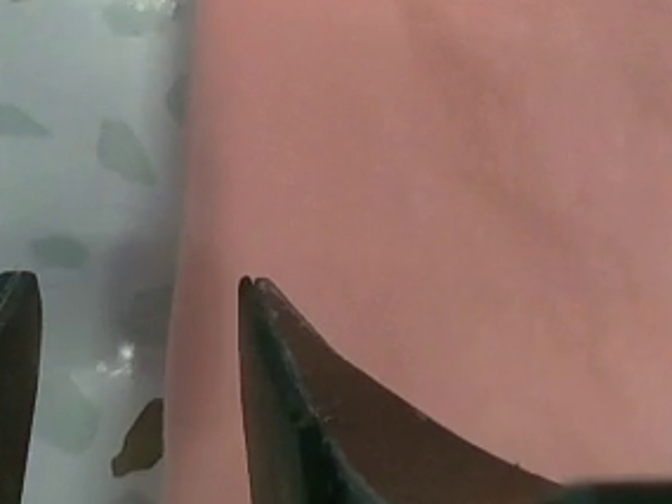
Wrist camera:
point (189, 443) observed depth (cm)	19.5
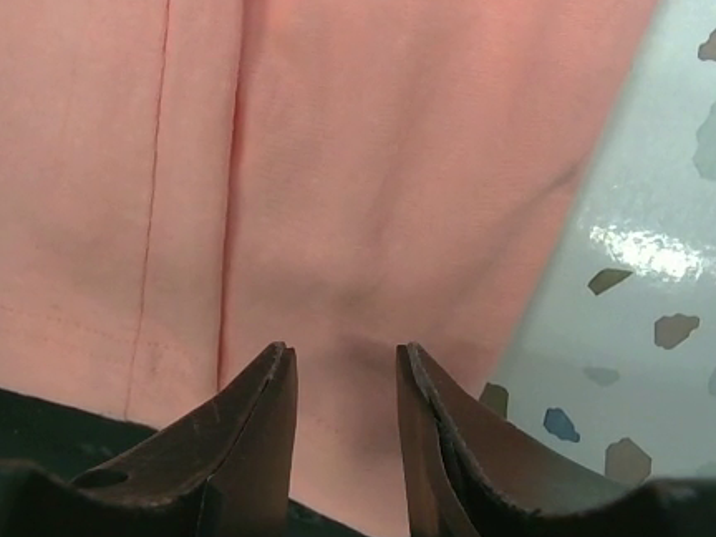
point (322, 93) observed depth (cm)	15.2
